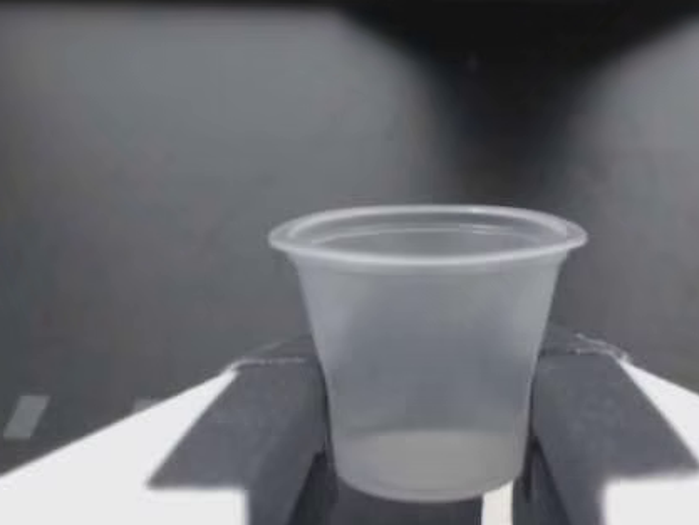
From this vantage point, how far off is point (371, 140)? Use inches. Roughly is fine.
19 inches, roughly.
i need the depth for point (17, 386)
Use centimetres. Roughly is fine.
Maybe 37 centimetres.
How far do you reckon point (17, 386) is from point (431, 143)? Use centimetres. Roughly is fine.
It comes to 20 centimetres.
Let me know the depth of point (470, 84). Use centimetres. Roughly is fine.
Roughly 51 centimetres.
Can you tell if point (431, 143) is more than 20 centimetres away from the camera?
Yes.
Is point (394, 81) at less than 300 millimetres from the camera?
No.
